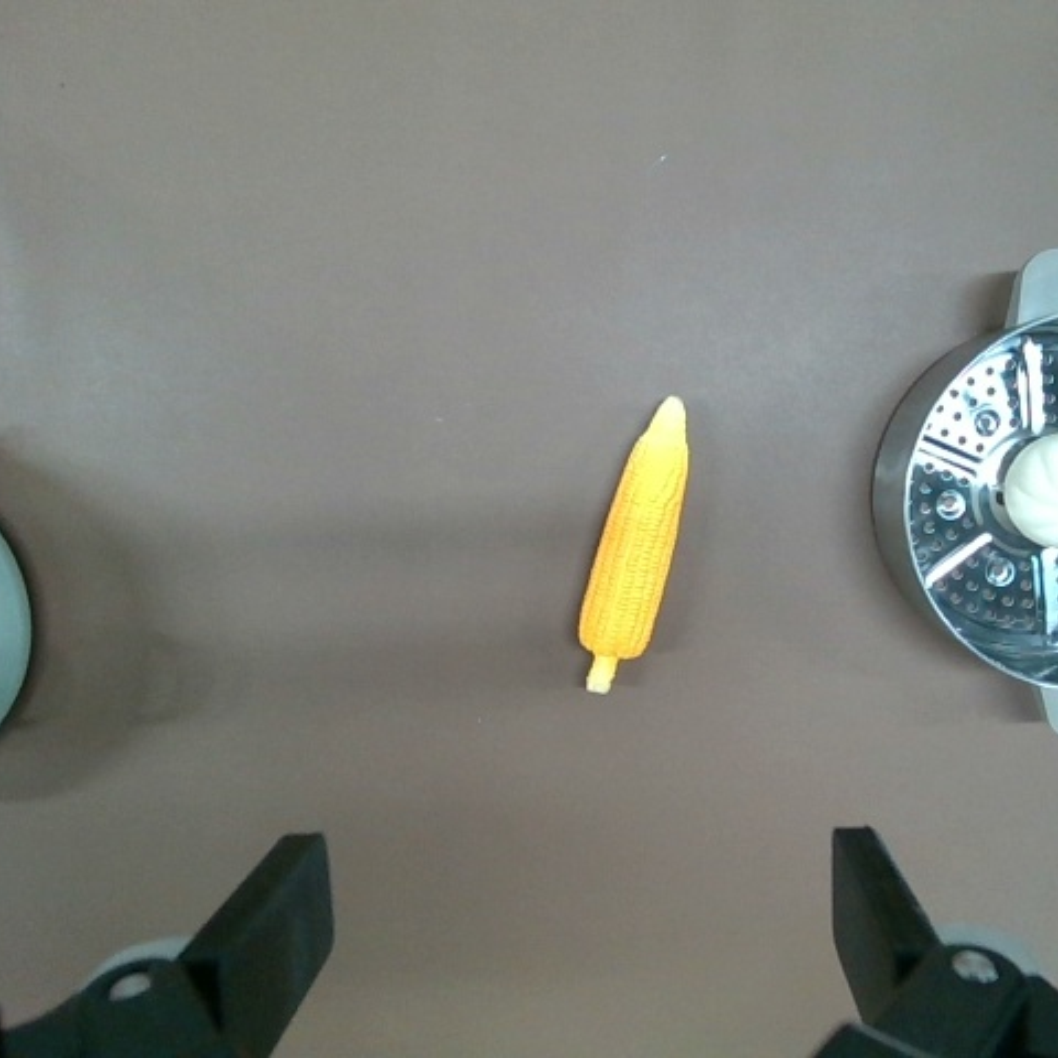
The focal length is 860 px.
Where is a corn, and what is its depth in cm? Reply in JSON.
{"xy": [622, 594], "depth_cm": 57.5}
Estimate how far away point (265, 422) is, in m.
0.596
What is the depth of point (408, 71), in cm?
56.2
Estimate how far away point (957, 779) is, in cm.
63.0
